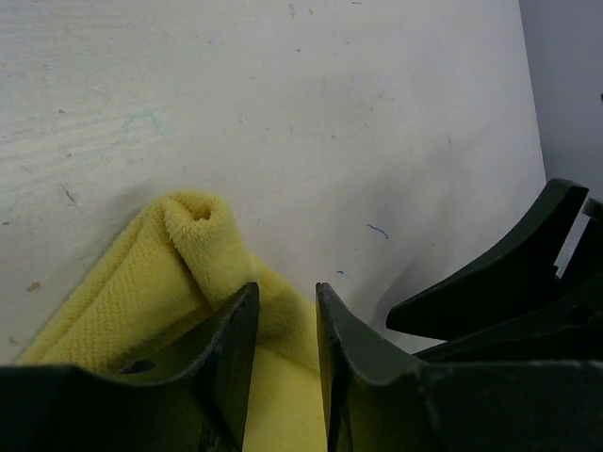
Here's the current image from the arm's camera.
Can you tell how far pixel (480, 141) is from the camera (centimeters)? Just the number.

37

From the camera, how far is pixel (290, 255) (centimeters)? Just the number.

18

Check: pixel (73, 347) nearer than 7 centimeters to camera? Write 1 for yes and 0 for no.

0

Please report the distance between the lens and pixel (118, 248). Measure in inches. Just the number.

5

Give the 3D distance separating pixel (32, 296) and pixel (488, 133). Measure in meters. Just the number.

0.41

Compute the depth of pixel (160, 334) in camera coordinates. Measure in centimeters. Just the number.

11

